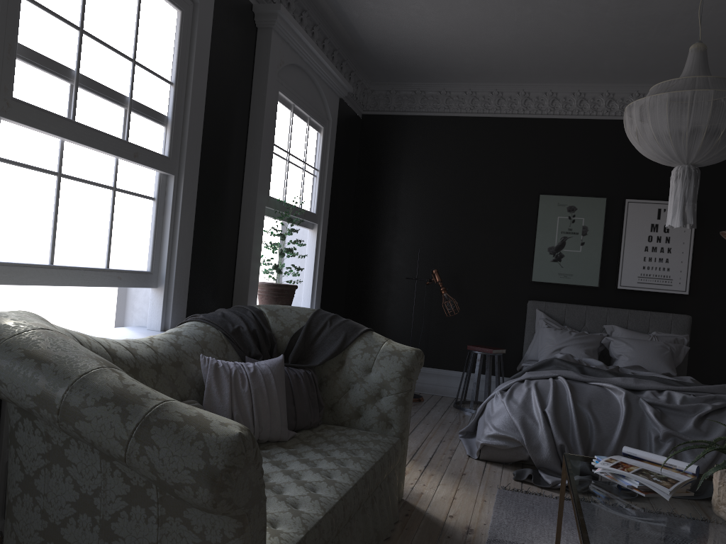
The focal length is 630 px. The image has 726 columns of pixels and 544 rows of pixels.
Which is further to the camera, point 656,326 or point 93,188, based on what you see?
point 656,326

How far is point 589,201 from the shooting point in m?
7.45

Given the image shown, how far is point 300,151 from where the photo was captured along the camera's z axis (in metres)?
6.04

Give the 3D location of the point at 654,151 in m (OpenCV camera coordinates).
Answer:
(1.79, -0.82, 3.85)

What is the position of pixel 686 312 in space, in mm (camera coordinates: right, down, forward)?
(3709, 323, 7204)

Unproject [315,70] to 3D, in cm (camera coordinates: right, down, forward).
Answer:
(-46, -206, 604)

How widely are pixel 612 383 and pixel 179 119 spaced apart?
3.88 m

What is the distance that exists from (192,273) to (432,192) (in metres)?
4.22

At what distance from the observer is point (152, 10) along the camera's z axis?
3.64 metres

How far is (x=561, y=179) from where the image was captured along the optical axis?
759cm

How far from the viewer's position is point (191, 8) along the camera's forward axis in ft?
13.0

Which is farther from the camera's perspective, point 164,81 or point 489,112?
point 489,112

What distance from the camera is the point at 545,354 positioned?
6.85 meters

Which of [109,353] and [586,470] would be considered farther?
[586,470]

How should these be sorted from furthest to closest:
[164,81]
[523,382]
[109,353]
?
[523,382]
[164,81]
[109,353]

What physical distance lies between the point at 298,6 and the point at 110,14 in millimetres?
2804

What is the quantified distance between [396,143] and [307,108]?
7.50 ft

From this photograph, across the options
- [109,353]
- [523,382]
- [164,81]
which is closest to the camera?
[109,353]

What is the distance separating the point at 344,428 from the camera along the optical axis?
151 inches

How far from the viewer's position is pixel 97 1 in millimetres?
3194

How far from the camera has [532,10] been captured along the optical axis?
564 cm

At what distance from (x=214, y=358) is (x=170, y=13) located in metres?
2.14

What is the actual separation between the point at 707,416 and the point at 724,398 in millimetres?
259
